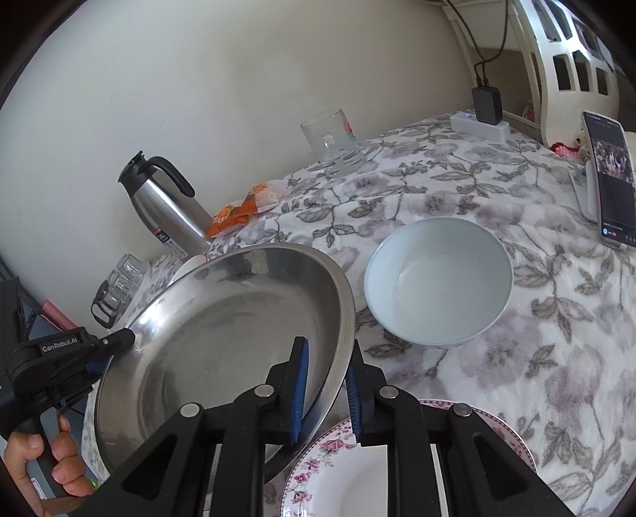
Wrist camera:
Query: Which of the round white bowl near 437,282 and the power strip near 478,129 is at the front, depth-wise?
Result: The round white bowl.
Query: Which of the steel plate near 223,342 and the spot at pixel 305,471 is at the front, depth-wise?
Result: The spot at pixel 305,471.
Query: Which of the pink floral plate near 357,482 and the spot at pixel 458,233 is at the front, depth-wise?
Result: The pink floral plate near 357,482.
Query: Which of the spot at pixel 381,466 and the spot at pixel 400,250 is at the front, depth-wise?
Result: The spot at pixel 381,466.
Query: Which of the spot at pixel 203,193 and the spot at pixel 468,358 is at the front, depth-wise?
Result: The spot at pixel 468,358.
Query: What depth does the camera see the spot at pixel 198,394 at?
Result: 161 mm.
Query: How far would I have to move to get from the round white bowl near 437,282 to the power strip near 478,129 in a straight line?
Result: 343 mm.
